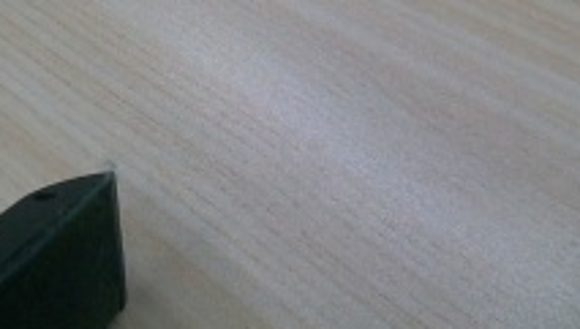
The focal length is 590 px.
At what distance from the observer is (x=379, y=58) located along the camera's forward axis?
0.12 m

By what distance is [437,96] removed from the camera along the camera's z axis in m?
0.11

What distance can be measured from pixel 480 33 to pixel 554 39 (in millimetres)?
15

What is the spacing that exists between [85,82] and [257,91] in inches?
1.36

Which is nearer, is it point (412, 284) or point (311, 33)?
point (412, 284)

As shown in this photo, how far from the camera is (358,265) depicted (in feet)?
0.33

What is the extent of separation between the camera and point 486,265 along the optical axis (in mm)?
99

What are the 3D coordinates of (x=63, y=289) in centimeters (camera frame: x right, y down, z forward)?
(-2.5, 1.4, 7.0)

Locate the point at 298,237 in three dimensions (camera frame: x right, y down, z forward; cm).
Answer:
(0.2, 1.3, 10.4)

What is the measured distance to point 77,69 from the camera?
0.12 m

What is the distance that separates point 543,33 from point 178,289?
88mm

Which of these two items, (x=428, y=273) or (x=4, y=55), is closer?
(x=428, y=273)

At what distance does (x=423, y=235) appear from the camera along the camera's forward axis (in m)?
0.10

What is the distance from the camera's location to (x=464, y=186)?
4.16 inches

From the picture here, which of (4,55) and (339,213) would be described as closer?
(339,213)

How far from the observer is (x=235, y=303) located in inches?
3.94

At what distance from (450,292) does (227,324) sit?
3.7 centimetres

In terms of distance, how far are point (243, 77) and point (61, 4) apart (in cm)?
4.5

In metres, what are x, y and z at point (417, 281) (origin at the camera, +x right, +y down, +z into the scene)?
(0.022, 0.020, 0.099)

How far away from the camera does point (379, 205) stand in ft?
0.35
